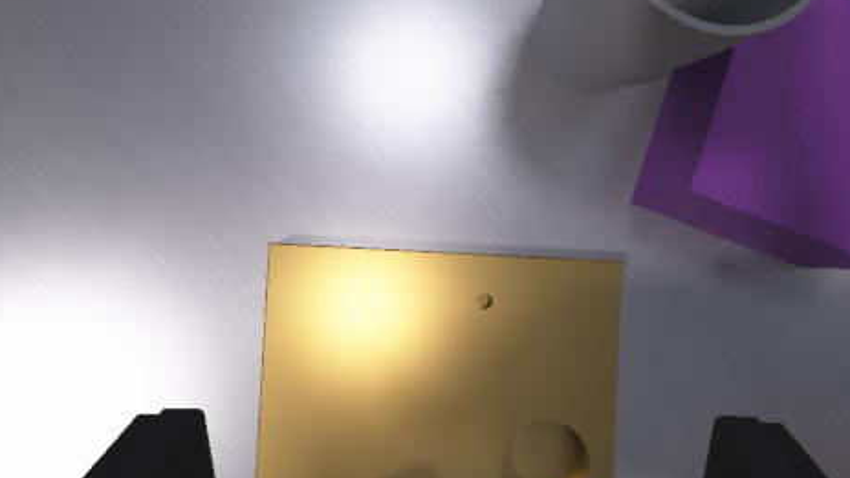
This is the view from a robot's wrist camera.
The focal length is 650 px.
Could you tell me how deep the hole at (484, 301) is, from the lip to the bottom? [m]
0.007
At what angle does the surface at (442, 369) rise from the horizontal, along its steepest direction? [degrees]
0
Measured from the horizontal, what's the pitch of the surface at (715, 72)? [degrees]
90
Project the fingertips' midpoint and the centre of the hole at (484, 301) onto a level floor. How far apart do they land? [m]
0.031
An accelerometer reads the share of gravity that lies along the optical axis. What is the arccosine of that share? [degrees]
7
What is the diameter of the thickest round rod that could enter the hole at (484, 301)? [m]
0.005
